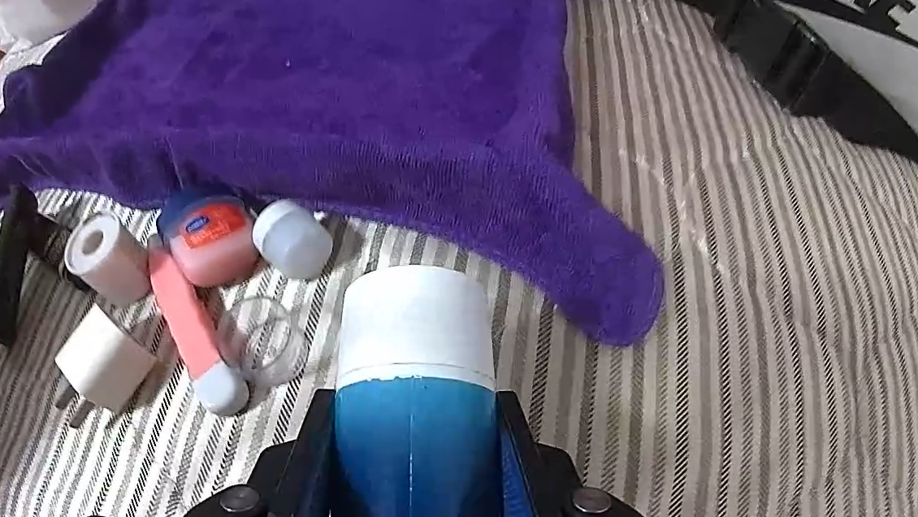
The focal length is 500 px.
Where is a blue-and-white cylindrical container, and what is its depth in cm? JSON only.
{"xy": [416, 441], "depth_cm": 9.0}
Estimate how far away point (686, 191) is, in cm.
18.1
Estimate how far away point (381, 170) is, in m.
0.161
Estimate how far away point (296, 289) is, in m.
0.179
